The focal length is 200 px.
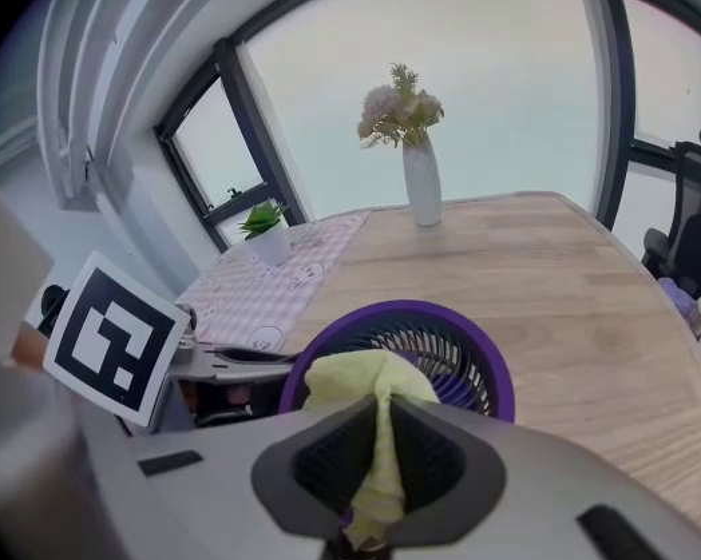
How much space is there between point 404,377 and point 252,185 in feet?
4.86

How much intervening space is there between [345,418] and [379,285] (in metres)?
0.26

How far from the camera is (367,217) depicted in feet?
1.97

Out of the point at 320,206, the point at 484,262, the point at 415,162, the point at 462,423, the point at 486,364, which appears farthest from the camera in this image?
the point at 320,206

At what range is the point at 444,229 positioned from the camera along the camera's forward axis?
0.40 metres

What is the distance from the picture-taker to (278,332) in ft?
1.06

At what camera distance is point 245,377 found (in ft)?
0.41

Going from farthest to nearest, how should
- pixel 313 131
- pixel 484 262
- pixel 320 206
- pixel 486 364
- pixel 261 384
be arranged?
1. pixel 320 206
2. pixel 313 131
3. pixel 484 262
4. pixel 261 384
5. pixel 486 364

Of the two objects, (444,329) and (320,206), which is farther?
(320,206)

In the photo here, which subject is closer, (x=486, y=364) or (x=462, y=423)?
(x=462, y=423)

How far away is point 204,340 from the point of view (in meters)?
0.40

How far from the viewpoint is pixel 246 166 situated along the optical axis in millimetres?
1151

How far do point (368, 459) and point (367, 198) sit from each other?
1.11 metres

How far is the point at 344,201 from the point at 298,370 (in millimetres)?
1097

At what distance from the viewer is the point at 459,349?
12.3 cm

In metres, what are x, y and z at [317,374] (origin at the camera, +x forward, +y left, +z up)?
(0.131, 0.024, -0.065)

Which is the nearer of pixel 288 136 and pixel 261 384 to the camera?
pixel 261 384

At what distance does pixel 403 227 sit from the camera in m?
0.46

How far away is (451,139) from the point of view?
0.72 meters

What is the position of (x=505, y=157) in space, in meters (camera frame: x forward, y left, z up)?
(0.653, -0.642, 0.561)

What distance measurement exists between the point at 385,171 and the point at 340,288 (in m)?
0.81

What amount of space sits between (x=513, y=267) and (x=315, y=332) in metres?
0.32

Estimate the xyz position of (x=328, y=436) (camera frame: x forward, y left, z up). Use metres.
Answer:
(0.060, 0.010, -0.055)
